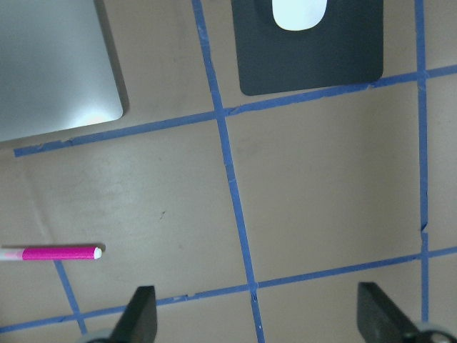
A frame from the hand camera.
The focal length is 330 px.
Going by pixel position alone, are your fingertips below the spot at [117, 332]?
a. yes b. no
b

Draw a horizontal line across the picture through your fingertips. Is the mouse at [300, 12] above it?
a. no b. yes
b

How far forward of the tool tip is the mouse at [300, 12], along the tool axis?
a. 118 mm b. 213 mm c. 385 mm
b

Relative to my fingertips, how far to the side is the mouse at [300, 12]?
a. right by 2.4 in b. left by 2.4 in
a

